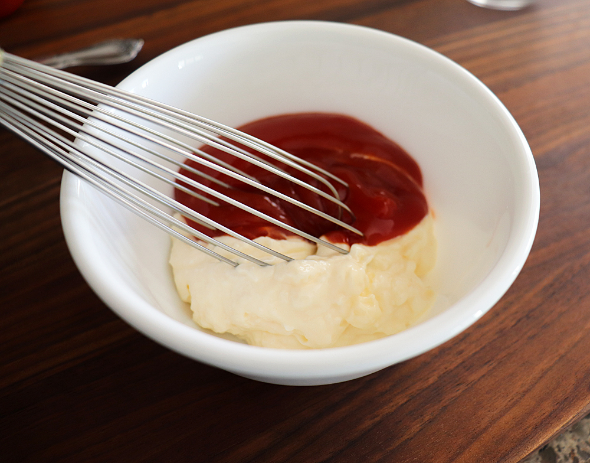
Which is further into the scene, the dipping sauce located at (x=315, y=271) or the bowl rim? the dipping sauce
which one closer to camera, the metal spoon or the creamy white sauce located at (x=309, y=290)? the creamy white sauce
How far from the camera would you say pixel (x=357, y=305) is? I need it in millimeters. 281 millimeters
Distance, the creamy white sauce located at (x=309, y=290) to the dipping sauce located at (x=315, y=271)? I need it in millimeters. 8 millimeters
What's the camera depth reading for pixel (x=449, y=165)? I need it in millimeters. 322 millimeters
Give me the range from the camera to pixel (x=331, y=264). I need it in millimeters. 286 millimeters
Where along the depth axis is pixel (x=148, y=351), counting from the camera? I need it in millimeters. 293 millimeters
